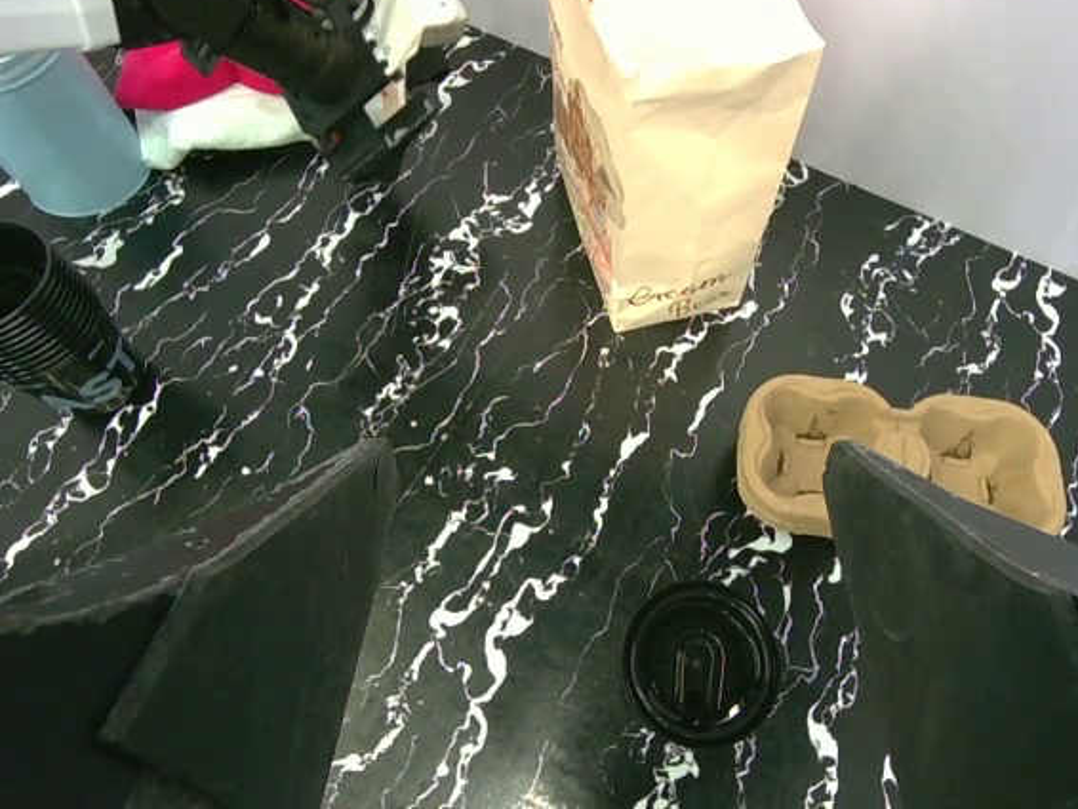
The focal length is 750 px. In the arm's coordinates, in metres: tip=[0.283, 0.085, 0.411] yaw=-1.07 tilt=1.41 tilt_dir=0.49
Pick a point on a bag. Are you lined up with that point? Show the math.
Bag: at (688, 58)
Where the gripper would land, going straight down: (578, 700)
Error right in the image: about 0.050 m
Error up in the image: about 0.286 m
Image right, in the arm's axes = (cos(yaw), sin(yaw)) = (cos(-1.07), sin(-1.07)) = (0.480, -0.877)
Image up, in the arm's axes = (-sin(yaw), cos(yaw)) = (0.877, 0.480)
Move = error right * image right + error up * image up = 0.050 * (0.480, -0.877) + 0.286 * (0.877, 0.480) = (0.275, 0.093) m
Target = tip + move = (0.283, 0.085) + (0.275, 0.093) = (0.558, 0.178) m
Length of the move = sqrt(0.275^2 + 0.093^2) = 0.290 m
Lined up (within 0.02 m)? 0.290 >= 0.02, so no
